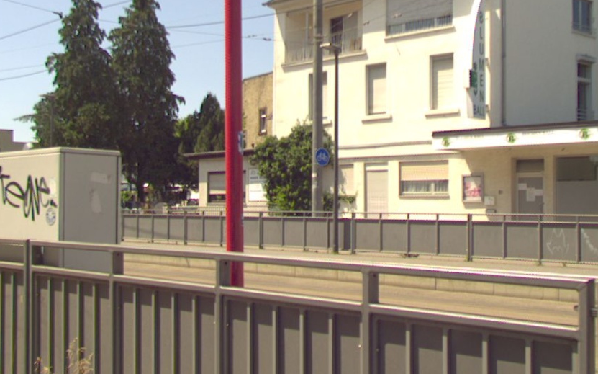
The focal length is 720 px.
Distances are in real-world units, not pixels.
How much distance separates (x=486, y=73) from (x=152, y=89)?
1180 inches

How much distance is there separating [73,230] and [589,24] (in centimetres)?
3267

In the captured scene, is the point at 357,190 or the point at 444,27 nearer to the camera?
the point at 444,27

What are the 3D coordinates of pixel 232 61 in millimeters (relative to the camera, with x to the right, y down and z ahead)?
(-285, -521, 3058)

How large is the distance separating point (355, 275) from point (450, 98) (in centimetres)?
1583

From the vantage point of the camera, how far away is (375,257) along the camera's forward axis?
15.8 m

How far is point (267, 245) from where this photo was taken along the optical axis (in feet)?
58.3

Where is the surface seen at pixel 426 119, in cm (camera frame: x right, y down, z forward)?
(486, -250, 2741)

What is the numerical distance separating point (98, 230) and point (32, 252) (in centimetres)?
35

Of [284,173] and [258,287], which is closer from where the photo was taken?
[258,287]

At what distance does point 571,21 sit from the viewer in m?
28.4

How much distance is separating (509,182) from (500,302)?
15.7m

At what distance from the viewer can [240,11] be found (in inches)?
121

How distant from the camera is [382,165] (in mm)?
28728

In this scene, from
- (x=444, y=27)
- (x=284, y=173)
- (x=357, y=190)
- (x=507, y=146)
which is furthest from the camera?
(x=284, y=173)

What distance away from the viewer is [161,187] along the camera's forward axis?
4925 cm

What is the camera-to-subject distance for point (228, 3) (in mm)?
3070

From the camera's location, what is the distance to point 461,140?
2410 cm

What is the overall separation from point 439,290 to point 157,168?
132 ft

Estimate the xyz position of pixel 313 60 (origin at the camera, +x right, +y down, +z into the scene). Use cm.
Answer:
(63, -526, 3090)

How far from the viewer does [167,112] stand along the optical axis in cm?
5034

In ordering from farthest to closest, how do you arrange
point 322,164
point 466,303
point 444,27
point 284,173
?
point 284,173, point 444,27, point 322,164, point 466,303

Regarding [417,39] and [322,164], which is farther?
[417,39]
